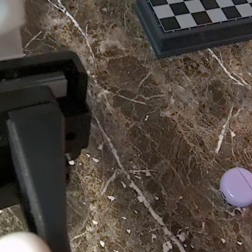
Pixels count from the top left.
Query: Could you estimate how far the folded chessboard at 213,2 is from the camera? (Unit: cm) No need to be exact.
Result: 58 centimeters
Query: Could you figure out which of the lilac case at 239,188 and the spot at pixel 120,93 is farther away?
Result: The spot at pixel 120,93
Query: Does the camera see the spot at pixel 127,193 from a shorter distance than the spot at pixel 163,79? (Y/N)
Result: Y
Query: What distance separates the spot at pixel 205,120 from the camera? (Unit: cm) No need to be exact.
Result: 49 centimeters
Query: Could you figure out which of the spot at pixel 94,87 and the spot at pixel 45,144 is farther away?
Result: The spot at pixel 94,87
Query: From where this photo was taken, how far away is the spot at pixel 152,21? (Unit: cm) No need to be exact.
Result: 55 centimeters
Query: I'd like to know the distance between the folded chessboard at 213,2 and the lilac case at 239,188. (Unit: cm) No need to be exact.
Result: 31 centimeters
